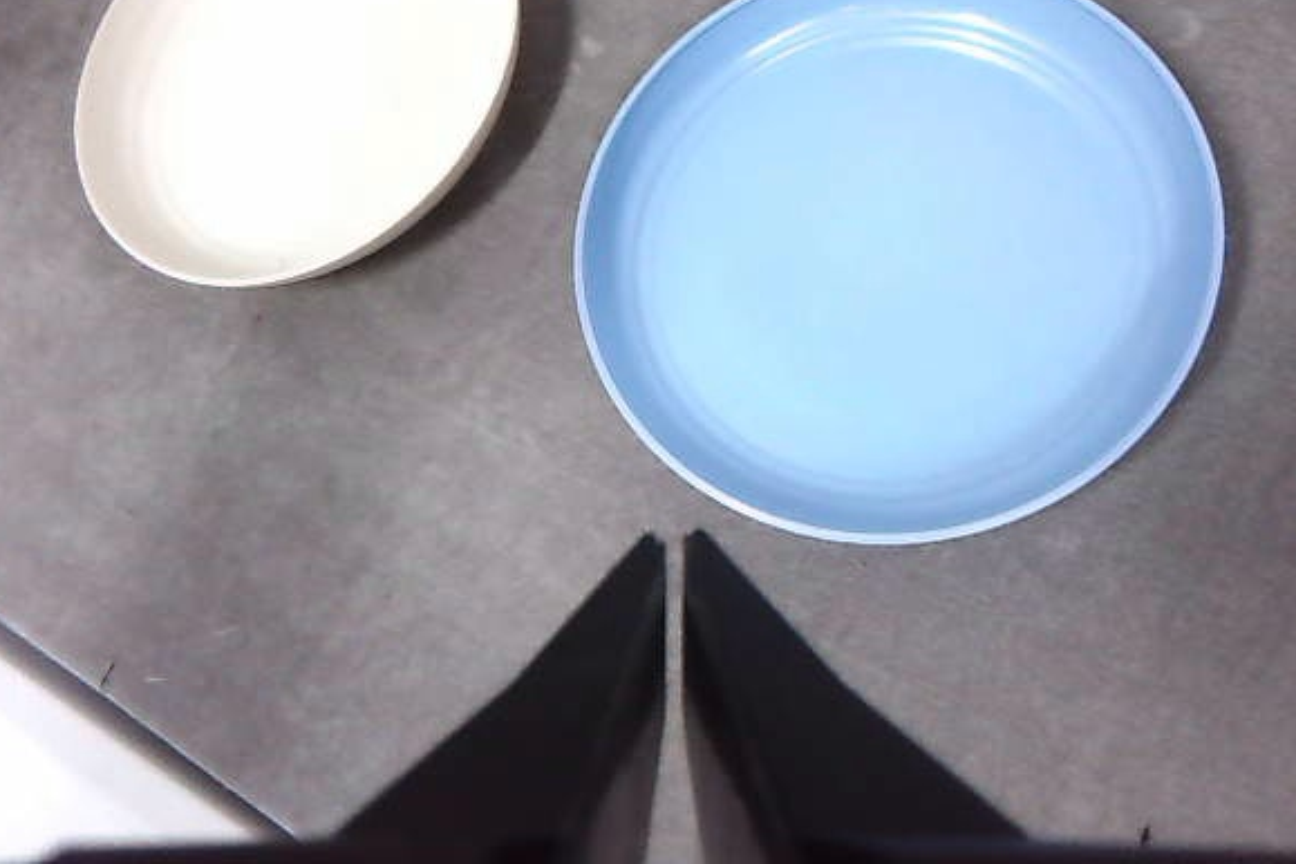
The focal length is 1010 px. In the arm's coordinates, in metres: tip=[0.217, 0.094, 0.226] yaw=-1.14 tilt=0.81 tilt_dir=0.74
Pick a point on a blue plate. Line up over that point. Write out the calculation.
Blue plate: at (903, 216)
Where the gripper would land: (877, 672)
Gap right in the image ~ 0.021 m
Gap up in the image ~ 0.144 m
Image right, in the arm's axes = (cos(yaw), sin(yaw)) = (cos(-1.14), sin(-1.14)) = (0.418, -0.909)
Image up, in the arm's axes = (-sin(yaw), cos(yaw)) = (0.909, 0.418)
Move = gap right * image right + gap up * image up = 0.021 * (0.418, -0.909) + 0.144 * (0.909, 0.418) = (0.140, 0.041) m
Target = tip + move = (0.217, 0.094) + (0.140, 0.041) = (0.357, 0.135) m
Length of the move = sqrt(0.140**2 + 0.041**2) = 0.146 m
Already lined up (within 0.02 m)? 0.146 >= 0.02, so no
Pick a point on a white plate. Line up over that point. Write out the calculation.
White plate: at (301, 59)
Where the gripper would land: (877, 672)
Gap right in the image ~ -0.221 m
Gap up in the image ~ 0.249 m
Image right, in the arm's axes = (cos(yaw), sin(yaw)) = (cos(-1.14), sin(-1.14)) = (0.418, -0.909)
Image up, in the arm's axes = (-sin(yaw), cos(yaw)) = (0.909, 0.418)
Move = gap right * image right + gap up * image up = -0.221 * (0.418, -0.909) + 0.249 * (0.909, 0.418) = (0.134, 0.305) m
Target = tip + move = (0.217, 0.094) + (0.134, 0.305) = (0.351, 0.399) m
Length of the move = sqrt(0.134**2 + 0.305**2) = 0.333 m
Already lined up (within 0.02 m)? 0.333 >= 0.02, so no
